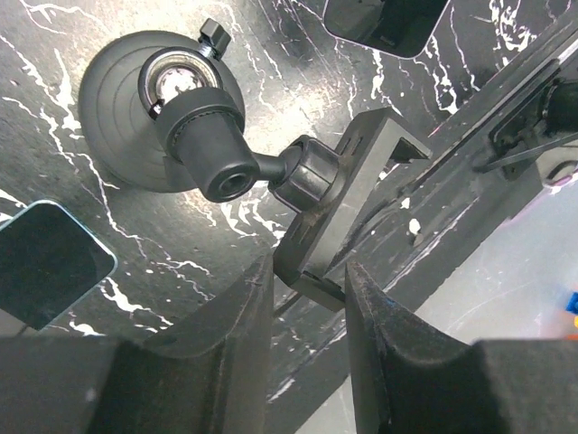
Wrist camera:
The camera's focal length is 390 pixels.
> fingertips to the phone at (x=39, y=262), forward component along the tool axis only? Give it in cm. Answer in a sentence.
Along where the gripper points, the separation between its tips and the phone at (x=39, y=262) is 6.8 cm.
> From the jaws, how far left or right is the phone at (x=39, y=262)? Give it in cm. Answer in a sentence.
Taken left-right from the claw, the phone at (x=39, y=262) is located 19.2 cm to the left.
